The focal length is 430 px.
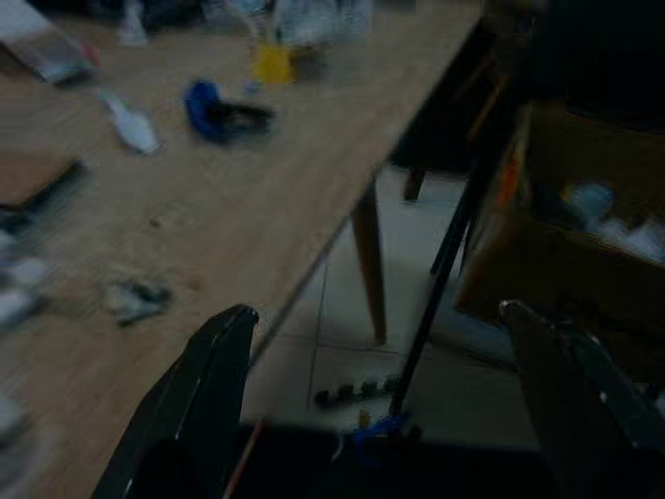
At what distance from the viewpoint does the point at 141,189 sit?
21.2 centimetres

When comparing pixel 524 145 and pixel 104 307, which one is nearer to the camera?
pixel 104 307

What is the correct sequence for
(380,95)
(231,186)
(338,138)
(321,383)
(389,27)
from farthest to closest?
(321,383) → (389,27) → (380,95) → (338,138) → (231,186)

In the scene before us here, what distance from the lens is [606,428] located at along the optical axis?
67 mm

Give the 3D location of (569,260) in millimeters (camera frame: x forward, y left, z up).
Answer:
(426, -240, -11)

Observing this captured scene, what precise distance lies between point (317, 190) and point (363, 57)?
0.605ft

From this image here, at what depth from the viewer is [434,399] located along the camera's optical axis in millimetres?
878

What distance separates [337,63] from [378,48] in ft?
0.183

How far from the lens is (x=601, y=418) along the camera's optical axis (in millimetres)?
68

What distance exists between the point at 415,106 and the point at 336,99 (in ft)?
0.190

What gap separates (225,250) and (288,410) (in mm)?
719

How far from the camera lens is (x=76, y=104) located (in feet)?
0.856

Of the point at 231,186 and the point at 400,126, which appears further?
the point at 400,126

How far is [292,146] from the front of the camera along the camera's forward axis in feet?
0.829

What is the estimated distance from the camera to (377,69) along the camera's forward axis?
340mm

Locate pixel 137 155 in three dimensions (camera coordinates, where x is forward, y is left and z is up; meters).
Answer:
(0.231, 0.110, 0.052)

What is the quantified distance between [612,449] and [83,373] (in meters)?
0.153

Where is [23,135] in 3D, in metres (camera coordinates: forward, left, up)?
(0.233, 0.176, 0.064)

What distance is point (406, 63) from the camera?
352 millimetres

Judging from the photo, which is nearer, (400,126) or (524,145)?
(400,126)

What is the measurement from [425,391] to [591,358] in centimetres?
87.2

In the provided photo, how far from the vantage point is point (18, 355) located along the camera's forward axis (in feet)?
0.479

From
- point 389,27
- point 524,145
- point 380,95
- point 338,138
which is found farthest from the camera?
point 524,145
